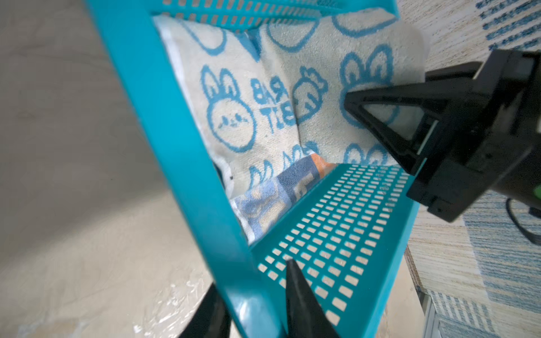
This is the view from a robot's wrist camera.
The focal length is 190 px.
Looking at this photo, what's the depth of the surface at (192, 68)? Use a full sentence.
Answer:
The picture puts the surface at (192, 68) at a depth of 12.4 cm.
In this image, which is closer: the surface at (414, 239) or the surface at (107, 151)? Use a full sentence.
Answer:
Comparing the surface at (414, 239) and the surface at (107, 151), the smaller distance from the camera belongs to the surface at (107, 151).
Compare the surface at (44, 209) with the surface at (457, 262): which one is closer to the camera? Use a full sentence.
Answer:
For the surface at (44, 209) versus the surface at (457, 262), closer to the camera is the surface at (44, 209).
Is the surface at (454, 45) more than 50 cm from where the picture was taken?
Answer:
No
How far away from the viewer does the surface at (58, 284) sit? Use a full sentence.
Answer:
In this image, the depth of the surface at (58, 284) is roughly 11.5 cm.
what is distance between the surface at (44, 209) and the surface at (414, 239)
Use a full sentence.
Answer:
Taking depth into account, the surface at (44, 209) and the surface at (414, 239) are 61.4 cm apart.
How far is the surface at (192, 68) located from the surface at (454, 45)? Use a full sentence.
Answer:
The direct distance between the surface at (192, 68) and the surface at (454, 45) works out to 41.4 cm.
